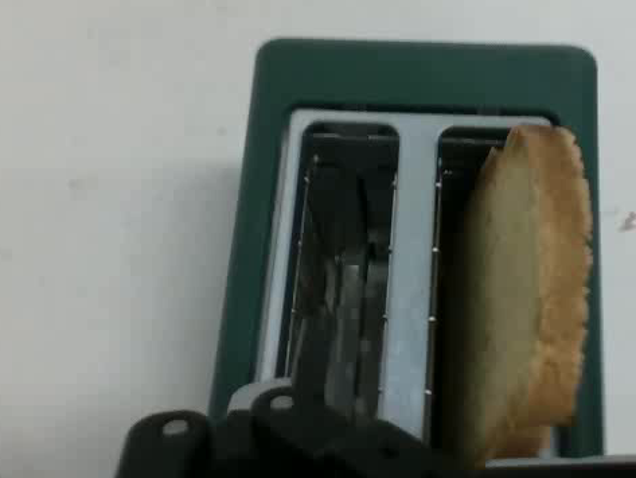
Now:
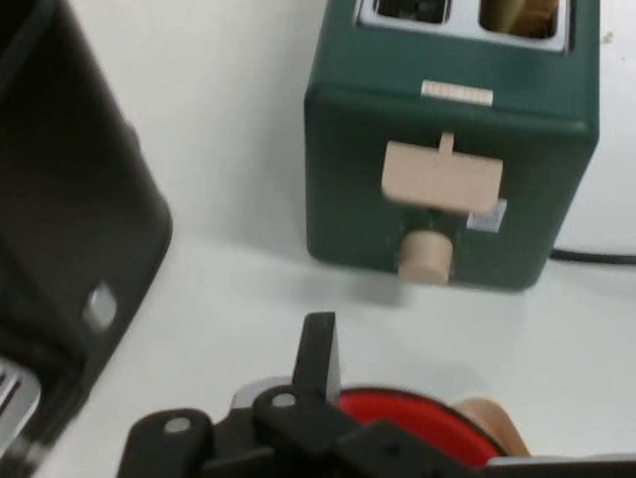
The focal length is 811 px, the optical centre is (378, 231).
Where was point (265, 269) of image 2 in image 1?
out of view
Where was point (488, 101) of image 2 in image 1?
out of view
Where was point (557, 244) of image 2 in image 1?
out of view
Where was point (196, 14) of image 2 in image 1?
[99, 247]
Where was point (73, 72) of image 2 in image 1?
out of view
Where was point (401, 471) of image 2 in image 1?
on the gripper
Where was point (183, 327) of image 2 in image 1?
out of view
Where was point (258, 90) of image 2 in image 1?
[182, 359]
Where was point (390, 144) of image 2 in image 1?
out of view
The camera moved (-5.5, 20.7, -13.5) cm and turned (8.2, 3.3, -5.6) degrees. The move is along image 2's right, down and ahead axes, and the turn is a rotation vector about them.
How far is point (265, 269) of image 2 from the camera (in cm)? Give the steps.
Same point in image 1: out of view, so can't triangulate
Estimated depth ≈ 47.1 cm
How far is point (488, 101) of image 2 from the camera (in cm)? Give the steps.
Same point in image 1: out of view, so can't triangulate
Estimated depth ≈ 33.9 cm
